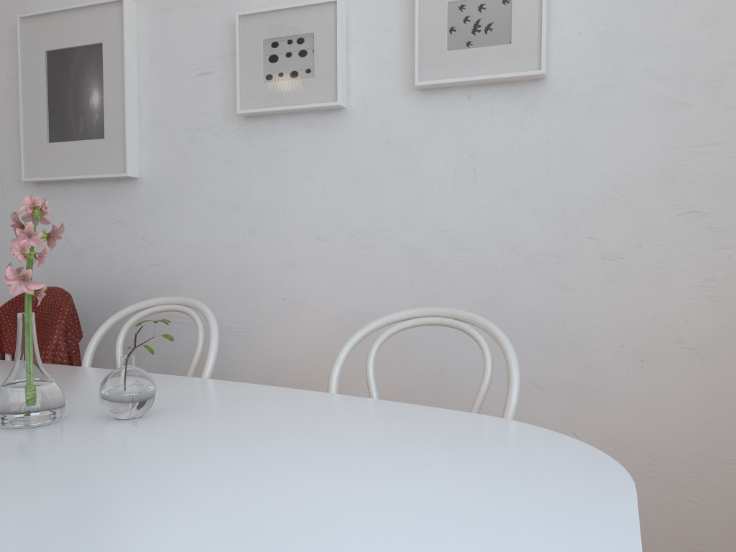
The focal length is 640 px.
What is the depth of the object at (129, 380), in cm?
101.2
